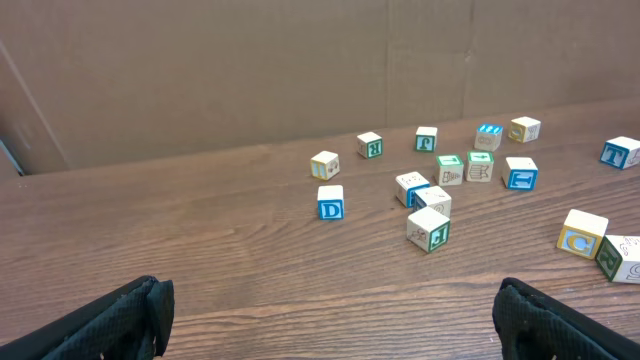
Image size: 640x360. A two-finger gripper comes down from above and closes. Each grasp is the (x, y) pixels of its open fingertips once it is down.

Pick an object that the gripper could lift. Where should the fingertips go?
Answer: [[308, 166], [348, 174]]

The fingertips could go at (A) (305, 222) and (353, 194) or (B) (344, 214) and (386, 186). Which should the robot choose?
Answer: A

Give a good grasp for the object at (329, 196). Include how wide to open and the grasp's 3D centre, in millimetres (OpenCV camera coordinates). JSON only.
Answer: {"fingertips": [[311, 208], [353, 207]], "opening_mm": 52, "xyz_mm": [14, 34, 405]}

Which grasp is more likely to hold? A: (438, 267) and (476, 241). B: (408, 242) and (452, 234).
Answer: B

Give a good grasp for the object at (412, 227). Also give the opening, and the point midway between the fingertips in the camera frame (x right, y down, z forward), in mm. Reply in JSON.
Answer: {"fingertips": [[403, 220], [454, 251]], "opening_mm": 67, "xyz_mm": [112, 57, 344]}

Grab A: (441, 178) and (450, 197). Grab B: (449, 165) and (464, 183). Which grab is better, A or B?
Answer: B

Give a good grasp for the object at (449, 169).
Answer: [[427, 168], [465, 185]]

